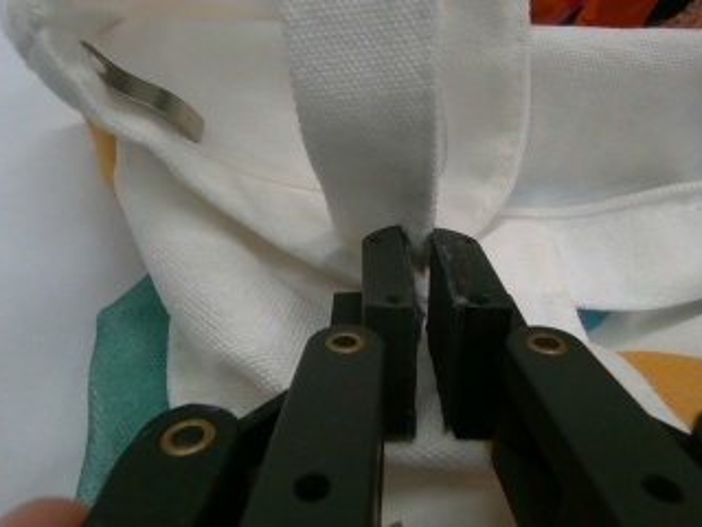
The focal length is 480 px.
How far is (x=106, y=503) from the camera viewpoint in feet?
0.173

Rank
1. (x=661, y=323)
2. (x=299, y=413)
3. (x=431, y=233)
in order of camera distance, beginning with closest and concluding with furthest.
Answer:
(x=299, y=413)
(x=431, y=233)
(x=661, y=323)

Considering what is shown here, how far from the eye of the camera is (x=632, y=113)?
0.472ft

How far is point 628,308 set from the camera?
13.3 centimetres

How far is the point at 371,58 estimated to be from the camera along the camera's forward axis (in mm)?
87

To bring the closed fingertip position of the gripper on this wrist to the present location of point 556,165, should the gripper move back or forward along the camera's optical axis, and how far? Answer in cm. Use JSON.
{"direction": "forward", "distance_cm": 4.3}

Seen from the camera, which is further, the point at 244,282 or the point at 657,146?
the point at 657,146

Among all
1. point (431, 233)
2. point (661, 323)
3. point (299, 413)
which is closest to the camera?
point (299, 413)

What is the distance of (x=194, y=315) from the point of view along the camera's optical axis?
0.359ft

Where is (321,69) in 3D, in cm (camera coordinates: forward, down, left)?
(8.8, -3.6, 0.5)

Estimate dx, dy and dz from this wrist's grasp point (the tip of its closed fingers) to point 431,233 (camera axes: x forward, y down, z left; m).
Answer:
(0.002, -0.009, -0.005)

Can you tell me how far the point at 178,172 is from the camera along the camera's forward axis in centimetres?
14.3

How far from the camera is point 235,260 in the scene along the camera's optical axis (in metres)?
0.129

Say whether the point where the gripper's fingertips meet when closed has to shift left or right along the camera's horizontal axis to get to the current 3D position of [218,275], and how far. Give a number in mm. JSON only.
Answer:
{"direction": "left", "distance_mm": 47}

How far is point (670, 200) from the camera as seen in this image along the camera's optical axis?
0.480ft

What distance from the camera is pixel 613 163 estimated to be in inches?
6.02

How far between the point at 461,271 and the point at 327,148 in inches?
1.44

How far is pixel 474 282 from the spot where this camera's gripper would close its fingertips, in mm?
26

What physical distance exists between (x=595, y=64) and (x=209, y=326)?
0.129 meters

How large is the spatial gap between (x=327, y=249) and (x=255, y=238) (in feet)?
0.076

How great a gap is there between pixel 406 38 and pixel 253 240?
7.5 cm

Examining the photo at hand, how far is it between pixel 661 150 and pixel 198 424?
0.159m

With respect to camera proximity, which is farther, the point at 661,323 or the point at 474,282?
the point at 661,323

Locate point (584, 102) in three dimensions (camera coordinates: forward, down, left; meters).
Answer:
(0.144, -0.050, -0.072)

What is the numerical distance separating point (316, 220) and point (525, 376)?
89mm

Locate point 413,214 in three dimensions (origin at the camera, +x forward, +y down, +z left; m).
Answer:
(0.112, -0.012, -0.015)

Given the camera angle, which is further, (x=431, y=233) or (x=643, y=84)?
(x=643, y=84)
